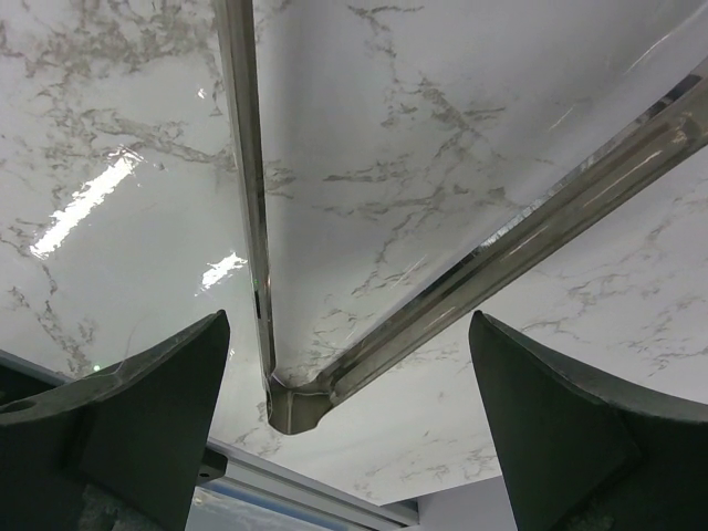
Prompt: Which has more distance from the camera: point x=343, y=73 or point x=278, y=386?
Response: point x=278, y=386

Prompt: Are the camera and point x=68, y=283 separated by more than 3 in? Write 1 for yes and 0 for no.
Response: 1

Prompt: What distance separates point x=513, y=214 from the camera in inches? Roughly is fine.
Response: approx. 6 in

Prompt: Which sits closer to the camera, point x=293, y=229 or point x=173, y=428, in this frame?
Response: point x=173, y=428

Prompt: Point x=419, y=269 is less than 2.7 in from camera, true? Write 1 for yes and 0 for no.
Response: 0

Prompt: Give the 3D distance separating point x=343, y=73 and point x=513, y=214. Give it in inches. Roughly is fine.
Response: approx. 3 in

